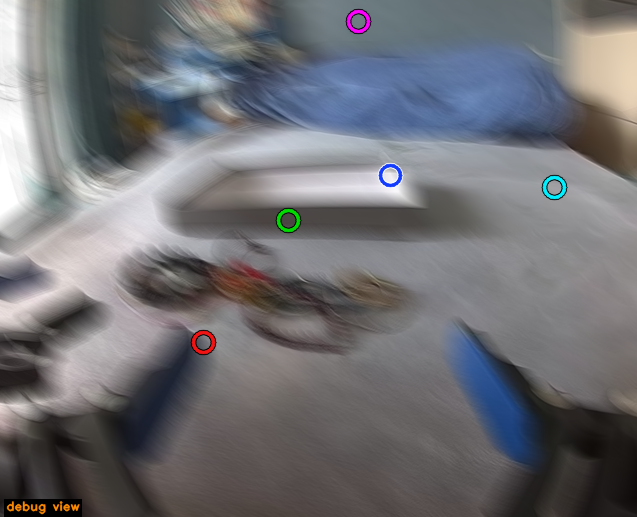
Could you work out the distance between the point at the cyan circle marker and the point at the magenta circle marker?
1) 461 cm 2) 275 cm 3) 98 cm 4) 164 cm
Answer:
4) 164 cm
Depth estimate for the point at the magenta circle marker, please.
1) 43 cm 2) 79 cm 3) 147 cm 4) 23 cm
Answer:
3) 147 cm
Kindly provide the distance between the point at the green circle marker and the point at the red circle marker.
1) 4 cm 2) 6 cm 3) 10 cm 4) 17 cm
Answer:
4) 17 cm
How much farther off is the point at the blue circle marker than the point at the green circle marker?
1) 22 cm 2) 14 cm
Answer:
2) 14 cm
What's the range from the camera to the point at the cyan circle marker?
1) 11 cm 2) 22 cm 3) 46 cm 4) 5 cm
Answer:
3) 46 cm
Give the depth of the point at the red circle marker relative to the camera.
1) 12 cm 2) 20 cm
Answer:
2) 20 cm
